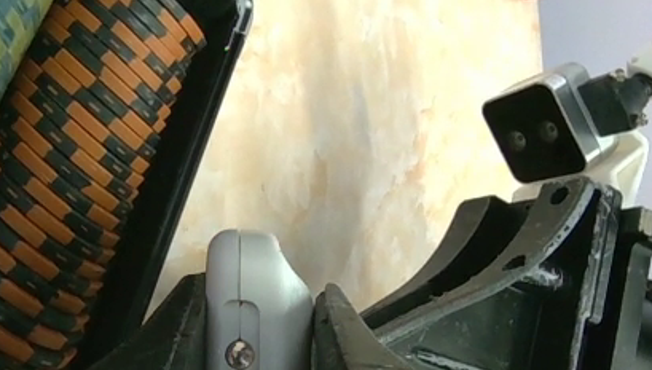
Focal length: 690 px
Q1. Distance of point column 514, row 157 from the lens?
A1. 31.3 cm

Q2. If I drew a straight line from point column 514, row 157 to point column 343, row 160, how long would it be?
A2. 7.6 cm

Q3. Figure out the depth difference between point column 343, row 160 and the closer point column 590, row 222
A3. 8.4 cm

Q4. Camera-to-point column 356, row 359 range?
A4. 10.1 cm

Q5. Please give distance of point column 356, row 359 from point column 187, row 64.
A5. 10.6 cm

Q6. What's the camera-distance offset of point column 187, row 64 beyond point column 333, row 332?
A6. 6.8 cm

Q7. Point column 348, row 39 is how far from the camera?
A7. 34.1 cm

